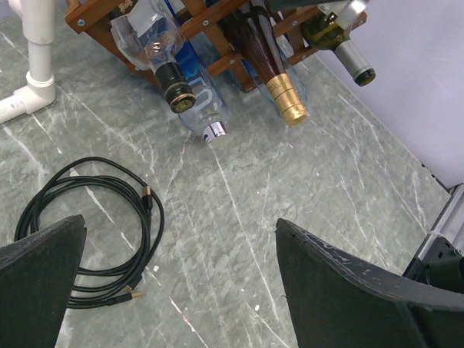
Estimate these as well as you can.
* **the wine rack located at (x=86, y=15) depth along approach from the jaw tips (cm):** 26.9
* **gripper advance to level with the wine bottle located at (x=246, y=28) (cm):** 35.8
* **the wine bottle located at (x=246, y=28) L-R distance from jaws (cm; count right as positive):** +7.4
